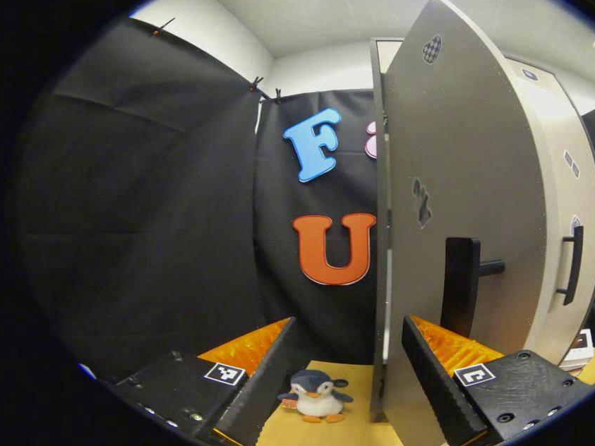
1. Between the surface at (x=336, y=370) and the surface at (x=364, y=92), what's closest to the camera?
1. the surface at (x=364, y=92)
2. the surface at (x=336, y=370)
2. the surface at (x=336, y=370)
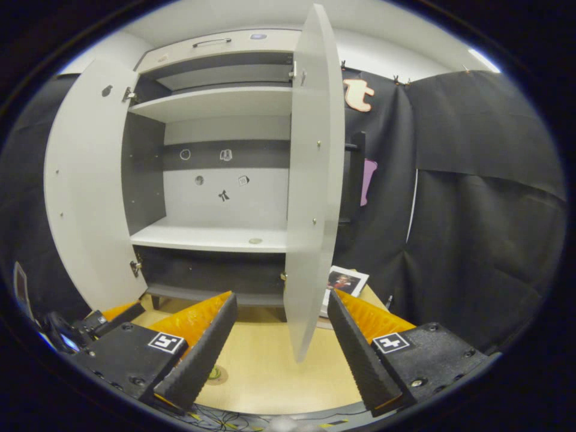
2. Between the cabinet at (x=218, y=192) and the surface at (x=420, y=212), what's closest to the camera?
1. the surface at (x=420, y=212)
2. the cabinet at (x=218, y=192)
2. the cabinet at (x=218, y=192)
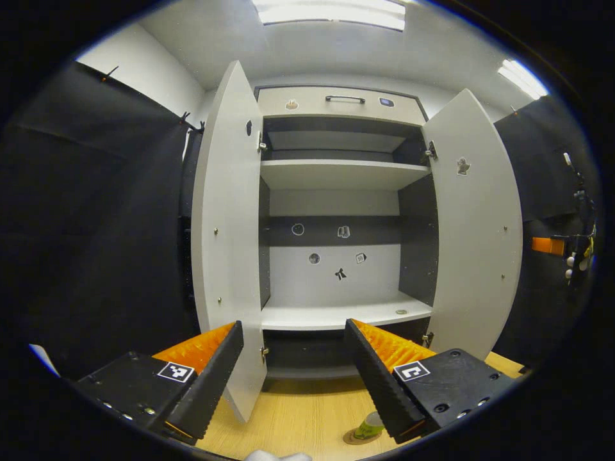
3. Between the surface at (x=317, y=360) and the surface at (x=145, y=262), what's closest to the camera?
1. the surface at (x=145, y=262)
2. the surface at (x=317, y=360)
2. the surface at (x=317, y=360)
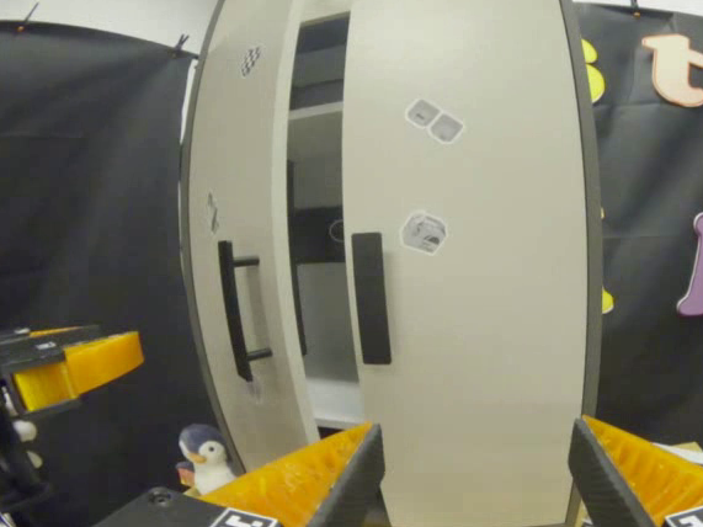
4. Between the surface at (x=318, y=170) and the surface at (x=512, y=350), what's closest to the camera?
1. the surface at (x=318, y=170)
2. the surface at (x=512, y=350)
2. the surface at (x=512, y=350)
